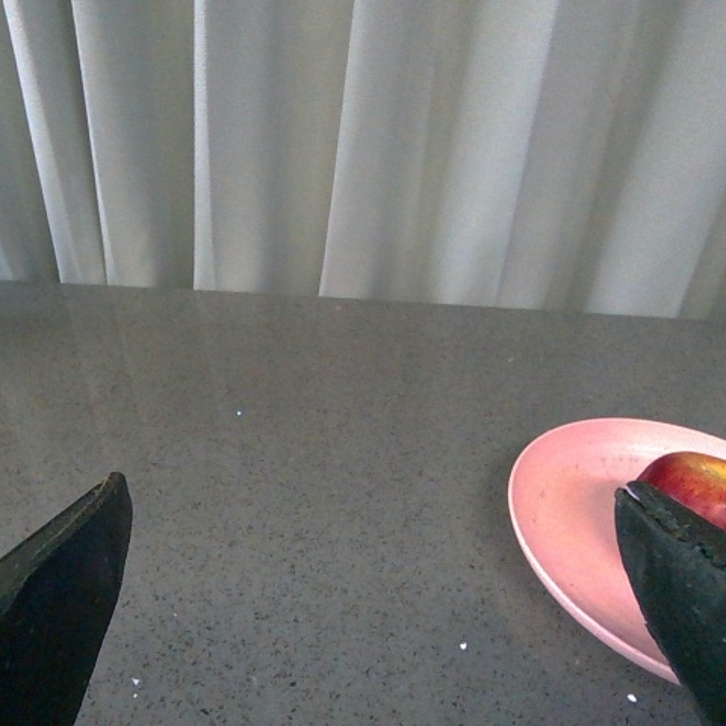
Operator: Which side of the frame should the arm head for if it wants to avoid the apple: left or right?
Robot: Left
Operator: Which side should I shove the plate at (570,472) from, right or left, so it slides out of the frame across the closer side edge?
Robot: Left
